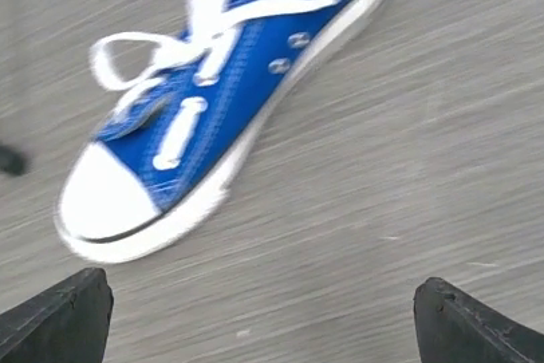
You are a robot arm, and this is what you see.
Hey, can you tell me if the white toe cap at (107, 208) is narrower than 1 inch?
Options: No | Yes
No
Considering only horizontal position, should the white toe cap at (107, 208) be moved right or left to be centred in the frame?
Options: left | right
right
